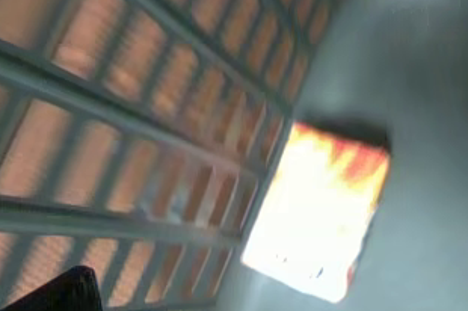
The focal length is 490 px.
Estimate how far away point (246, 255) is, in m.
0.24
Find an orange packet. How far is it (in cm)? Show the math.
Location: (316, 213)
Endpoints: (290, 284), (343, 138)
Size in the image = sqrt((343 - 290)^2 + (284 - 138)^2) = 155 px
True size ≈ 7.5 cm
Depth = focal length * true size / size in the image = 490 * 7.5 / 155 = 23.7 cm
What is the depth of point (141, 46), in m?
0.15
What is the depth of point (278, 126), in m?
0.26
